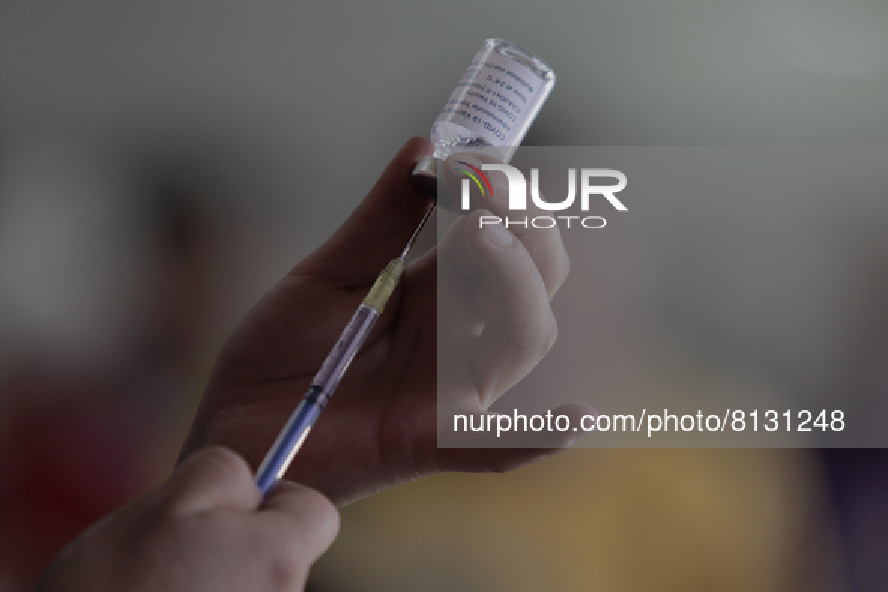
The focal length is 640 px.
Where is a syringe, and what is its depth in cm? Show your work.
Location: (331, 373)
Edge pixels: (262, 493), (433, 205)
Size in the image = √((433 - 262)² + (493 - 205)²) = 335 px
Real size ≈ 9.4 cm
Depth = focal length × real size / size in the image = 640 × 9.4 / 335 = 18.0 cm
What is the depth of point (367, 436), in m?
0.208
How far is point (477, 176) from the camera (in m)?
0.198
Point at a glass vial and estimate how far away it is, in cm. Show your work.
Location: (489, 107)
Edge pixels: (418, 185), (535, 54)
Size in the image = √((535 - 418)² + (185 - 54)²) = 176 px
Real size ≈ 5.6 cm
Depth = focal length × real size / size in the image = 640 × 5.6 / 176 = 20.4 cm
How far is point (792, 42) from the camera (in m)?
0.296
